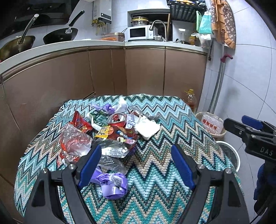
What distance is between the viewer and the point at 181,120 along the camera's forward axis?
0.33 metres

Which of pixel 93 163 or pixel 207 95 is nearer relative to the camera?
pixel 93 163

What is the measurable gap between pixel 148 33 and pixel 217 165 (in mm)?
1688

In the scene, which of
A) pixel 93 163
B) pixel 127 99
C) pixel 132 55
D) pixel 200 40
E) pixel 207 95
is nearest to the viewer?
pixel 93 163

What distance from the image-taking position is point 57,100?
42.6cm

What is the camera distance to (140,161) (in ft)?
0.73

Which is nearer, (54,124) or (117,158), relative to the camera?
(117,158)

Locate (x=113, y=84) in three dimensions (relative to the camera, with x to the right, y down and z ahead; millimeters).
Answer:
(-223, -303, 975)

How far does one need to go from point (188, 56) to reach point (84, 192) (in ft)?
3.99

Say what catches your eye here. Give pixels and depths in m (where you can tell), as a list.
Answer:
- clear crinkled wrapper (74, 143)
- zigzag-patterned table cloth (155, 172): 0.196 m
- purple bag (112, 184): 0.130 m
- white napkin (147, 127): 0.286 m
- red can (117, 120): 0.285 m

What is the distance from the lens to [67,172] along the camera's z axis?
0.199 feet

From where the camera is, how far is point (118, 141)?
196 millimetres

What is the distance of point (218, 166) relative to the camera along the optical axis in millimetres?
177

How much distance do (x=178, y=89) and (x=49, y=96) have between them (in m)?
1.16

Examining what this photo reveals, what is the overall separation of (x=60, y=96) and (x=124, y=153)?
486 millimetres

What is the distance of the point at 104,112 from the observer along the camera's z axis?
13.22 inches

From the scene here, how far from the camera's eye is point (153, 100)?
0.46m

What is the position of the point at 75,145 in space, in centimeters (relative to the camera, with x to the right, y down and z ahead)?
(-13.4, 6.3, 19.7)
